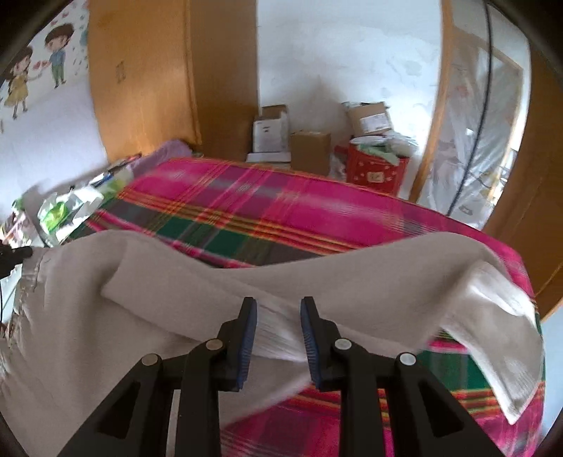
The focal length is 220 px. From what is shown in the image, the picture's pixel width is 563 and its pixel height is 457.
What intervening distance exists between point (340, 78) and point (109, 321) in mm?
1215

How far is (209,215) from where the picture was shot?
0.853 ft

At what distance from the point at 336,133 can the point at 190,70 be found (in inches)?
31.47

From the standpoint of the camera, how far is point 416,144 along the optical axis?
0.787m

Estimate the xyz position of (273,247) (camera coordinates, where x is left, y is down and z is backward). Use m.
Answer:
(0.006, 0.001, -0.220)

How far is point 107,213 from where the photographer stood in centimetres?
27.2

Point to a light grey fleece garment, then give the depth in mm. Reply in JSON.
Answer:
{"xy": [183, 285], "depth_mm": 156}

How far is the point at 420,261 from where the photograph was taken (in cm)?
16.3

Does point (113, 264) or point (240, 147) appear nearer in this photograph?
point (113, 264)

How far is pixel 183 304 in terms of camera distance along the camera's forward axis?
0.147 meters

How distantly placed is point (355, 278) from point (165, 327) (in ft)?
0.509

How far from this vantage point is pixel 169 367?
2.62 inches

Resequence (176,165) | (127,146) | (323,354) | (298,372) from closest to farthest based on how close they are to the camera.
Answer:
1. (323,354)
2. (298,372)
3. (176,165)
4. (127,146)

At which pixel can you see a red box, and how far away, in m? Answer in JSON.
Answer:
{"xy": [377, 169], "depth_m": 0.824}

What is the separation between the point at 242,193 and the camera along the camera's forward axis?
29.2 centimetres

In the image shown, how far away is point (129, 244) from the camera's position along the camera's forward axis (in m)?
0.183

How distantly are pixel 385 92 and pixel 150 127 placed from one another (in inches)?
43.57

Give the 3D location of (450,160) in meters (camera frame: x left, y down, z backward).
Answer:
(-1.150, -0.578, -1.027)

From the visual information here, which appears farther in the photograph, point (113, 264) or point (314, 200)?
point (314, 200)
